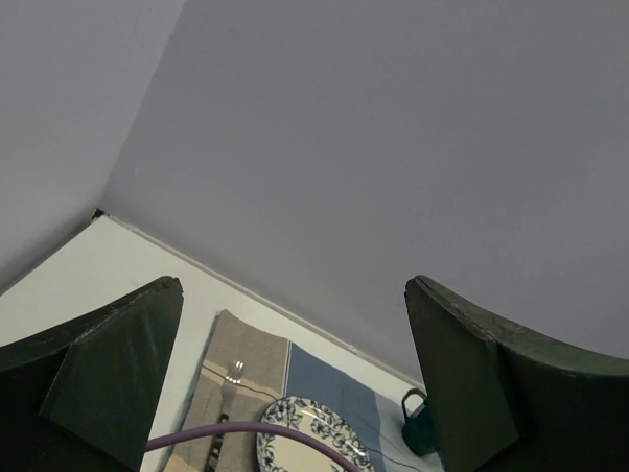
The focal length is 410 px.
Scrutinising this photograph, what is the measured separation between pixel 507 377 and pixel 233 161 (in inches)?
28.69

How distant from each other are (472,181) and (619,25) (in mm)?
317

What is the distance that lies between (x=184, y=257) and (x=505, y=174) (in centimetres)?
64.1

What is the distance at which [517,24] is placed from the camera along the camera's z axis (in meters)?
0.648

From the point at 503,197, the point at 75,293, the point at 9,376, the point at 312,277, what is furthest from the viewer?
the point at 312,277

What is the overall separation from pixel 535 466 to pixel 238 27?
722 mm

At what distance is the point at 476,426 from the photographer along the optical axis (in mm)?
91

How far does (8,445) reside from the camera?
0.066 m

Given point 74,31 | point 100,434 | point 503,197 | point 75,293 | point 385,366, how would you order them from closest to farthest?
point 100,434 → point 74,31 → point 75,293 → point 503,197 → point 385,366

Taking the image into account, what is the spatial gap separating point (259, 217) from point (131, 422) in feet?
2.325

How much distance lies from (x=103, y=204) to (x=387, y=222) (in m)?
0.563

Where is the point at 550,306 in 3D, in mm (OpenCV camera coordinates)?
(509, 152, 880)

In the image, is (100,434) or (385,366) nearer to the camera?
(100,434)

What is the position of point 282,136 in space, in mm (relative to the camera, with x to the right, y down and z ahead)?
(-57, -180, 738)

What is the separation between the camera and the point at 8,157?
1.439 ft

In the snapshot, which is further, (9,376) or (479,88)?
(479,88)

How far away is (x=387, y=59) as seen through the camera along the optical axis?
2.217ft

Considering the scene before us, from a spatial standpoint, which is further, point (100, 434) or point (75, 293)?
point (75, 293)

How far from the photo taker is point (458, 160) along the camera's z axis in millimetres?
746

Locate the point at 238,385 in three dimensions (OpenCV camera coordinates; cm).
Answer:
(-11.8, 23.4, 63.3)

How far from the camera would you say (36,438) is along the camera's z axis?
2.82 inches

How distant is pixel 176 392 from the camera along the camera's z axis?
22.41 inches

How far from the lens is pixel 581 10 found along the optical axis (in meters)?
0.638
